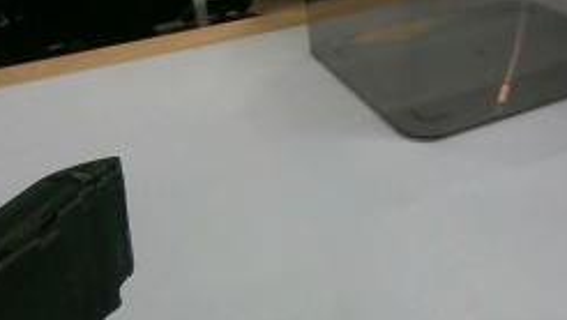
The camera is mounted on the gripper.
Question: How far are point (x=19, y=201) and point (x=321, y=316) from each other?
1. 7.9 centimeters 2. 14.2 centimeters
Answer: 2. 14.2 centimeters

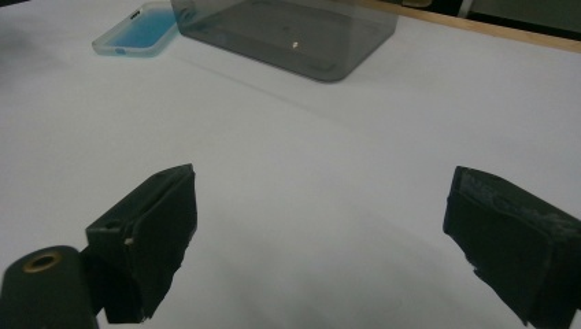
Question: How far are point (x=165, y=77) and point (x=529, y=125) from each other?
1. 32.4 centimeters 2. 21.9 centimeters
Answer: 1. 32.4 centimeters

